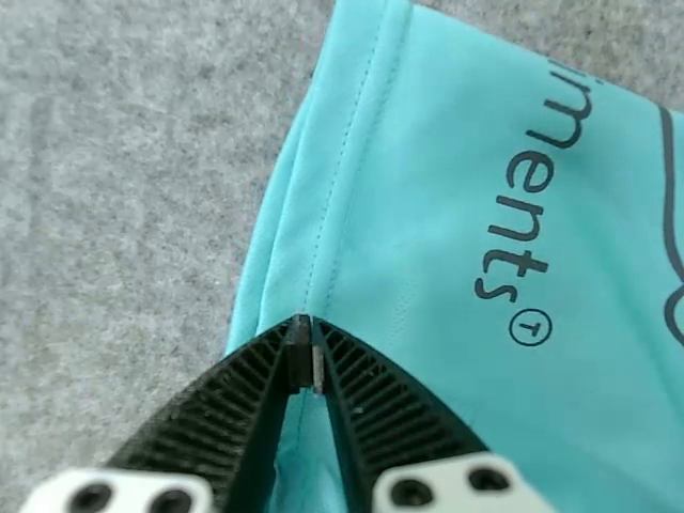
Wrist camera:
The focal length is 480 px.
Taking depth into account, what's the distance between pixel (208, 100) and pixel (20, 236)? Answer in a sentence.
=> That's roughly 6.5 cm.
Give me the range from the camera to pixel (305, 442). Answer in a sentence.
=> That's 13.5 cm.
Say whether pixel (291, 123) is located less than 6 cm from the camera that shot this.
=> no
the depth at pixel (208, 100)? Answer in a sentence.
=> I'd estimate 13.8 cm.
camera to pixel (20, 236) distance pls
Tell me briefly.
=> Estimated at 13.6 cm.
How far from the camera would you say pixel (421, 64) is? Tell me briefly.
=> Close to 13.3 cm.
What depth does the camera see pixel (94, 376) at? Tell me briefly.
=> 13.8 cm, roughly.
